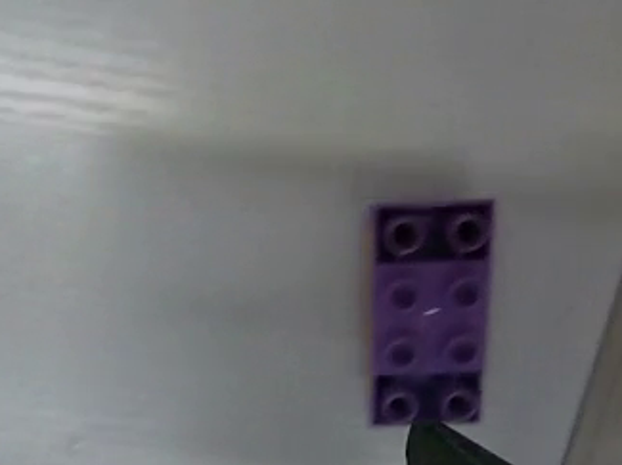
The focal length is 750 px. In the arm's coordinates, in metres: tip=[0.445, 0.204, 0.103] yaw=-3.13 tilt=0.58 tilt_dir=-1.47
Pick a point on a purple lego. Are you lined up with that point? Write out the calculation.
Purple lego: pixel (431, 249)
Where the gripper would land: (223, 327)
Error right in the image: about 0.056 m
Error up in the image: about 0.026 m
Image right, in the arm's axes = (cos(yaw), sin(yaw)) = (cos(-3.13), sin(-3.13)) = (-1.000, -0.012)
Image up, in the arm's axes = (-sin(yaw), cos(yaw)) = (0.012, -1.000)
Move = error right * image right + error up * image up = 0.056 * (-1.000, -0.012) + 0.026 * (0.012, -1.000) = (-0.056, -0.027) m
Target = tip + move = (0.445, 0.204) + (-0.056, -0.027) = (0.389, 0.177) m
Length of the move = sqrt((-0.056)^2 + (-0.027)^2) = 0.062 m
Lined up (within 0.02 m)? 0.062 >= 0.02, so no
